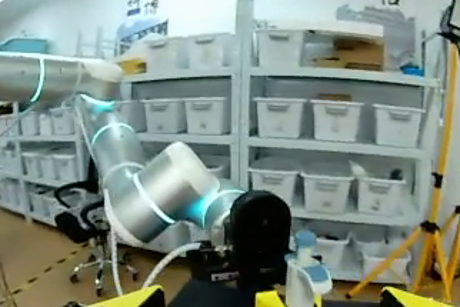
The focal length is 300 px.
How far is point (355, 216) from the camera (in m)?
1.752
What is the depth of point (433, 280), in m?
1.875
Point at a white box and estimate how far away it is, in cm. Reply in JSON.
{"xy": [279, 116], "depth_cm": 169.2}
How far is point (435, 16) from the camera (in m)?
1.760
